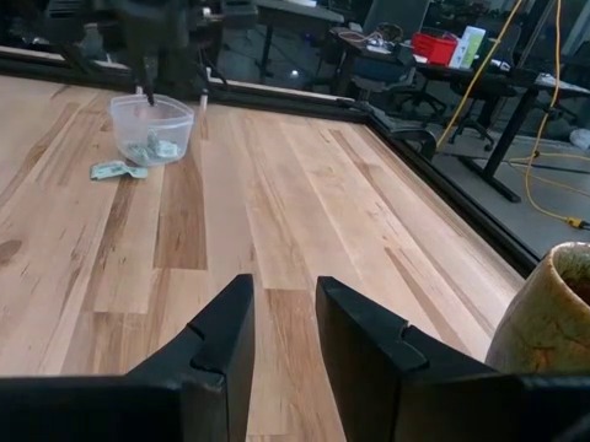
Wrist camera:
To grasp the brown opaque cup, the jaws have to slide right.
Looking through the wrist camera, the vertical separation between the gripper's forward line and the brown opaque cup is 0.051 metres down.
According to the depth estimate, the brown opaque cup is 0.179 metres from the camera.
